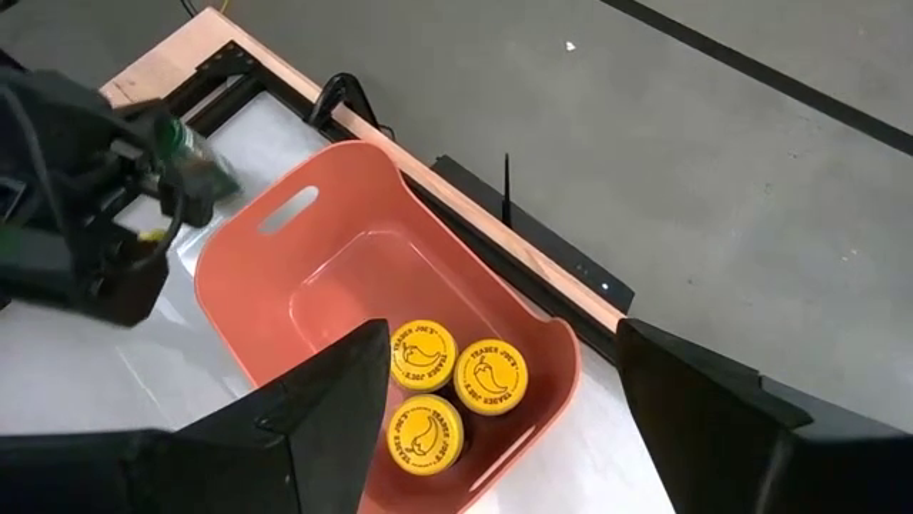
> What's the camera's distance to the orange bin seen at 363,259? Give it in centimeters.
47.3 cm
> How far does the yellow-capped spice jar seen at 425,423 lie from the point of view of this shot? Give it in centimeters.
30.1 cm
> I'd like to know the width of the yellow-capped spice jar seen at 425,423. Give it in centimeters.
5.0 cm
